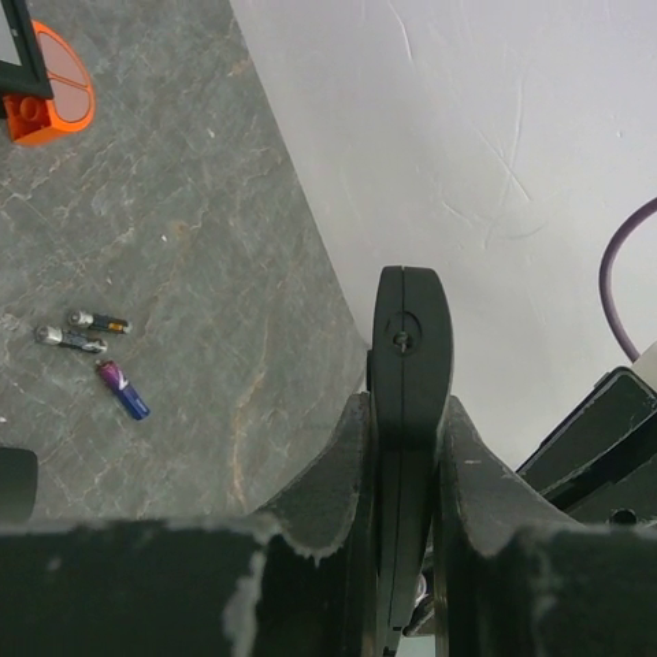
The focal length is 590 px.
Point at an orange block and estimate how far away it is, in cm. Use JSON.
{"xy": [43, 119], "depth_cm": 33.5}
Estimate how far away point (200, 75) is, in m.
0.547
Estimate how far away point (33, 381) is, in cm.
32.3
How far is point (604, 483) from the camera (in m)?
0.213
